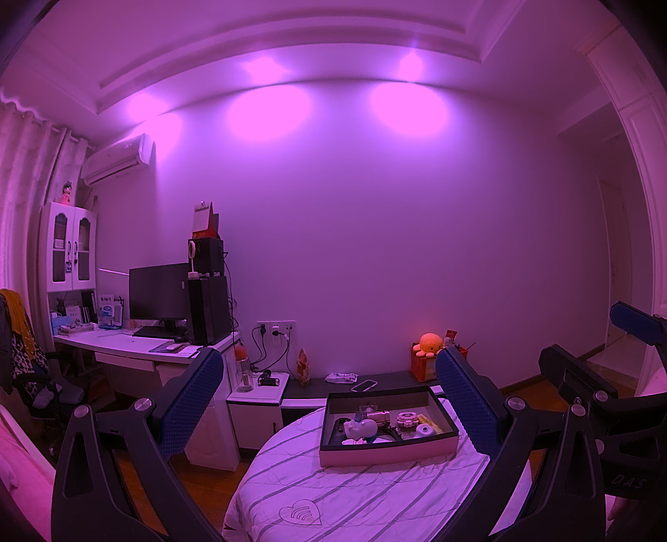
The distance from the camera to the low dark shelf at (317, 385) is 1.43 m.
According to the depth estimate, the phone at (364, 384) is 1.39 m from the camera.
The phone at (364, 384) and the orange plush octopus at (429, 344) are 0.44 m apart.
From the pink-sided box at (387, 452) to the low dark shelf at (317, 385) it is 1.10 m.
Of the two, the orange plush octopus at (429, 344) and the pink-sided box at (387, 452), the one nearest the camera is the pink-sided box.
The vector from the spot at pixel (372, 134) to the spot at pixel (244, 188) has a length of 0.92 m.
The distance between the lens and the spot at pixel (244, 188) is 1.54 m.
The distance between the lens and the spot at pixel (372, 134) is 1.54 m.
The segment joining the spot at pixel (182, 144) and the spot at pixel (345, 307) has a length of 1.69 m.
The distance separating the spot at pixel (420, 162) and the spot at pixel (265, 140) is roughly 1.06 m.
